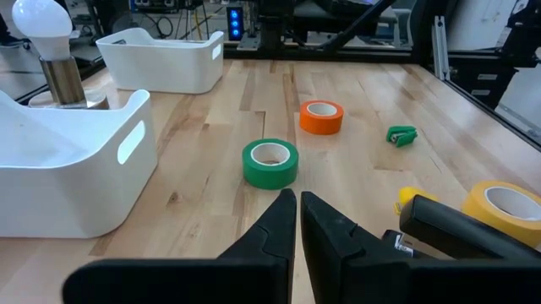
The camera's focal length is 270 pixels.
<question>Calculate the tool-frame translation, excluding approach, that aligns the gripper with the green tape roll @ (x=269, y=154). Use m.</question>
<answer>The sideways and vertical offset from the gripper's axis to the green tape roll @ (x=269, y=154) is 0.015 m left and 0.053 m down.</answer>
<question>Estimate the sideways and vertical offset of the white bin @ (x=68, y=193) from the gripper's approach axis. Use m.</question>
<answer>The sideways and vertical offset from the gripper's axis to the white bin @ (x=68, y=193) is 0.157 m left and 0.037 m down.</answer>
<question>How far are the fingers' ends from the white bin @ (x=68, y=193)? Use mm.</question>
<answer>Distance from the claw tips to the white bin @ (x=68, y=193) is estimated at 178 mm.</answer>
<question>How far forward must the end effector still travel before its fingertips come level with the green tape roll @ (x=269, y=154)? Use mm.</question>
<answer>Ignoring sideways offset, the green tape roll @ (x=269, y=154) is ahead of the fingertips along the gripper's axis by 201 mm.</answer>
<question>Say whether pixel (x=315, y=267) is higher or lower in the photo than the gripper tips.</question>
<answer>Pixel (x=315, y=267) is lower in the photo.</answer>
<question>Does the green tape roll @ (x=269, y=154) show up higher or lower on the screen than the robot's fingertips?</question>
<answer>The green tape roll @ (x=269, y=154) is higher in the picture.</answer>
